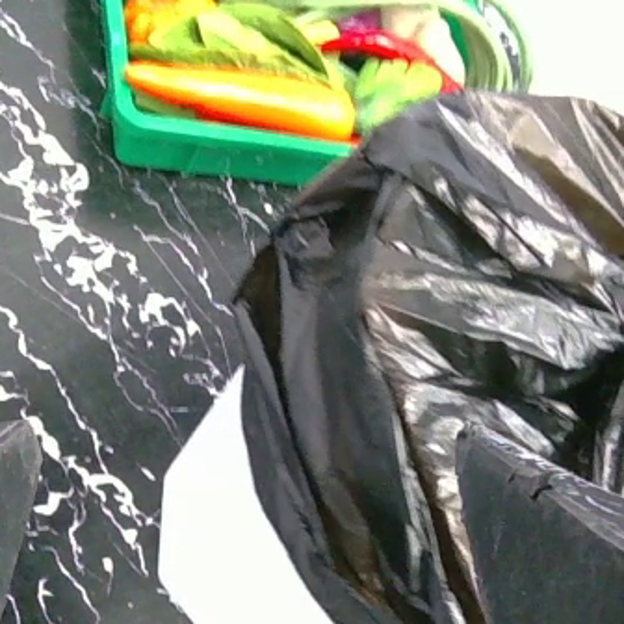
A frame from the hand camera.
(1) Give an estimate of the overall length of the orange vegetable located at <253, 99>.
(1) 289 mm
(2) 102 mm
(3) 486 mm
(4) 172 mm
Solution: (4)
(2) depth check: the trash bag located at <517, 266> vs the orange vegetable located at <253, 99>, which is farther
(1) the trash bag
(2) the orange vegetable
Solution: (2)
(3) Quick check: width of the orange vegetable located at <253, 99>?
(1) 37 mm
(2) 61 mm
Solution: (1)
